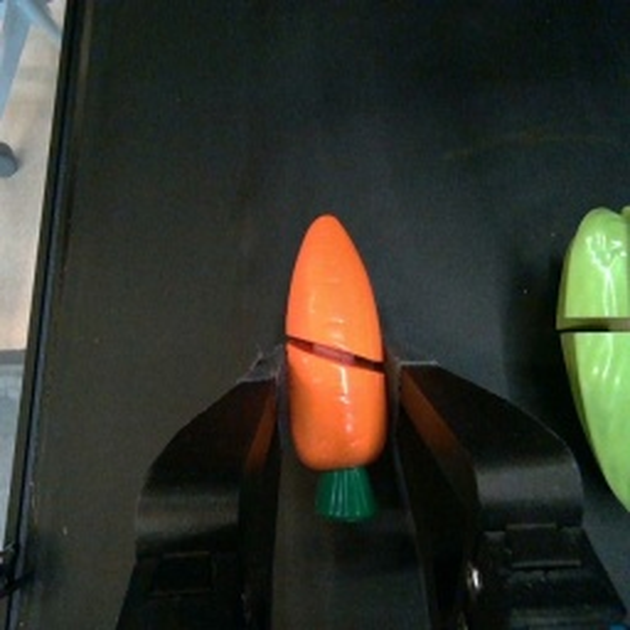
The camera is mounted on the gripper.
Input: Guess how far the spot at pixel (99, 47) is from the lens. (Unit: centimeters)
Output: 23.2
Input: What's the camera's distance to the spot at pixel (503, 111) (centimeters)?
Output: 17.6
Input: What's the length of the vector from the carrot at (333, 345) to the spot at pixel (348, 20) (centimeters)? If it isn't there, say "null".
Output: 14.7
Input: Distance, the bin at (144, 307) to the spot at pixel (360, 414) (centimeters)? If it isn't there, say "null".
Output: null
